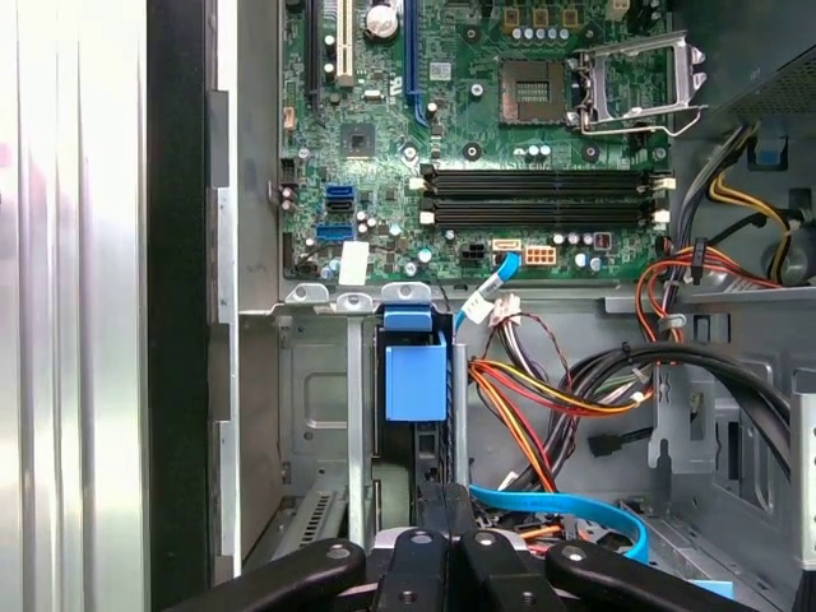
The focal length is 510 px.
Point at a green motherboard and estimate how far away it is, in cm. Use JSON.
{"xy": [409, 92], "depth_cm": 30.8}
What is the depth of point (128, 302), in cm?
33.3
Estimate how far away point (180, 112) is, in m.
0.159
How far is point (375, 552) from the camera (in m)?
0.114
